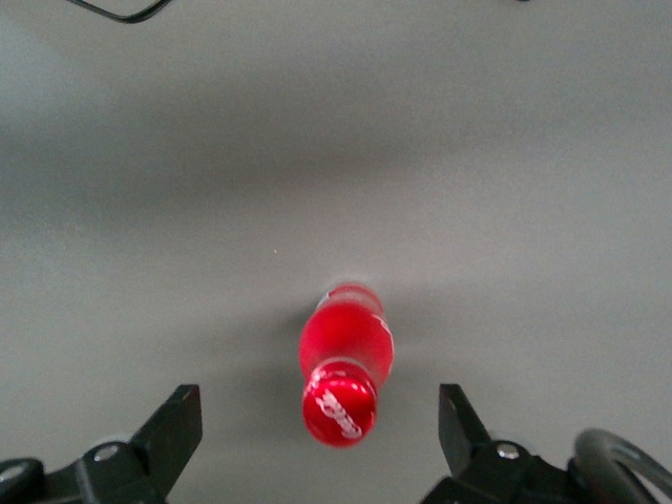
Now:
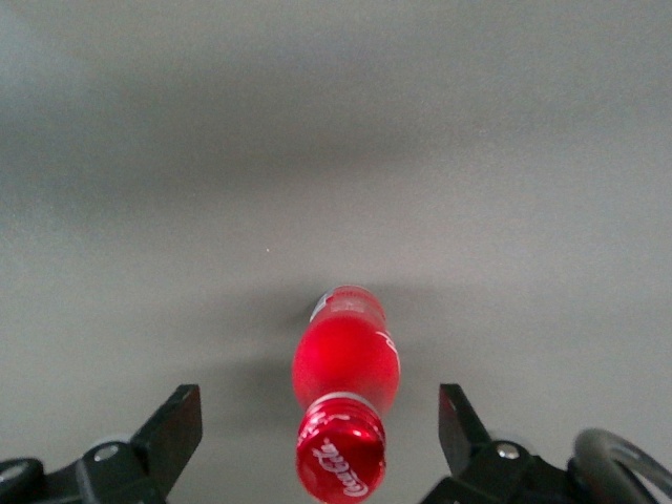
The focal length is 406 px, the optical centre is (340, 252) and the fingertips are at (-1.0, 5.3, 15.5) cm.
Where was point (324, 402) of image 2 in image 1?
[325, 364]
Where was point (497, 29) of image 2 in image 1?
[480, 48]
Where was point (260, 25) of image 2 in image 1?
[266, 49]
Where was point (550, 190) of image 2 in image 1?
[533, 191]
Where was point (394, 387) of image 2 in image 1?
[388, 362]
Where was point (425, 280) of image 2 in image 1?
[420, 277]
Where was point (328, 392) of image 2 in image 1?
[329, 357]
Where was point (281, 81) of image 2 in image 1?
[286, 97]
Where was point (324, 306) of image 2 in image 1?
[327, 298]
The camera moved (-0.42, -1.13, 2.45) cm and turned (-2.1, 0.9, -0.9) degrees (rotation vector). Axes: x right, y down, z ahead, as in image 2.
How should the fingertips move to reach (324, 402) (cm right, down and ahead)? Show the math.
In image 1: (325, 364)
Lens distortion: small
With the camera's turn undone = (325, 364) rotated by (2.1, -0.9, 0.9) degrees = (317, 348)
Shift in y = 348 − 402 = -54 px
Pixels from centre = 348 − 252 = 96 px
Depth = (focal length × move down − pixels from centre × move ahead) ÷ shift = (406 × (-1.13) − 96 × 2.45) ÷ (-54) = (-458.78 − 235.2) ÷ (-54) = -693.98 ÷ (-54) = 12.9 cm
Right of the camera = (x − centre x) × depth ÷ focal length = (324 − 340) × 12.9 ÷ 406 = -0.5 cm
Down from the camera = (y − centre y) × depth ÷ focal length = (402 − 252) × 12.9 ÷ 406 = 4.8 cm
Offset = (right, down, depth) − fingertips = (-0.5, 4.8, 12.9) − (-1.0, 5.3, 15.5) = (0.5, -0.5, -2.6) cm
If I closed now, would that point be between the fingertips? yes
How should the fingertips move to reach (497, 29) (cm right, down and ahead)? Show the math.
In image 1: (480, 48)
Lens distortion: small
With the camera's turn undone = (480, 48) rotated by (2.1, -0.9, 0.9) degrees = (479, 32)
Shift in x = 479 − 497 = -18 px
Pixels from centre = 479 − 340 = 139 px
Depth = (focal length × move right − pixels from centre × move ahead) ÷ shift = (406 × (-0.42) − 139 × 2.45) ÷ (-18) = (-170.52 − 340.55) ÷ (-18) = -511.07 ÷ (-18) = 28.4 cm
Right of the camera ≈ 11.1 cm
Down from the camera ≈ -15.8 cm
Offset = (right, down, depth) − fingertips = (11.1, -15.8, 28.4) − (-1.0, 5.3, 15.5) = (12.1, -21.1, 12.9) cm
If I closed now, would that point be between the fingertips? no
